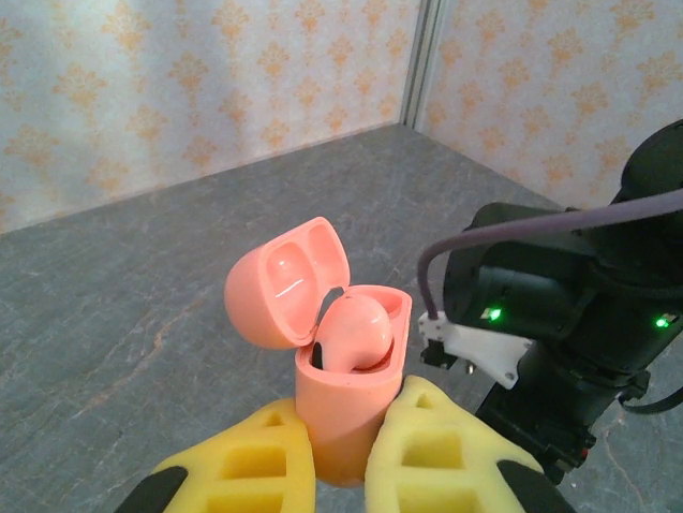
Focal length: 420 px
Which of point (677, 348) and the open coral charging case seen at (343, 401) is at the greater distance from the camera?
point (677, 348)

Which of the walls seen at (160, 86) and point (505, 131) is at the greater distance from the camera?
point (505, 131)

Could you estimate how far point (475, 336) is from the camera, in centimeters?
31

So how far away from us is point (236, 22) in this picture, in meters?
0.60

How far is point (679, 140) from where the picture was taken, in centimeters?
20

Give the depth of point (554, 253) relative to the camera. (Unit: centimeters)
20

